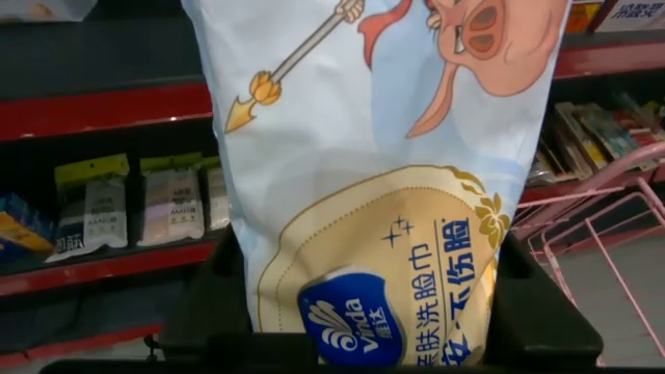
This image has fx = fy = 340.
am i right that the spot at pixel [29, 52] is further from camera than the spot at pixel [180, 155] No
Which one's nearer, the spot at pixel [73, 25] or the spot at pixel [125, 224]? spot at pixel [73, 25]
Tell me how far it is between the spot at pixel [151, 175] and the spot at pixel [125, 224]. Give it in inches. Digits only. 5.2
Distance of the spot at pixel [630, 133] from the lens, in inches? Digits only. 37.2
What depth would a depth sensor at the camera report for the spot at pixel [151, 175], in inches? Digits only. 30.4
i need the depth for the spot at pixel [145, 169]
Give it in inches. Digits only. 30.9
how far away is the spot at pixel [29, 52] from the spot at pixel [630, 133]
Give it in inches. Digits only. 52.1
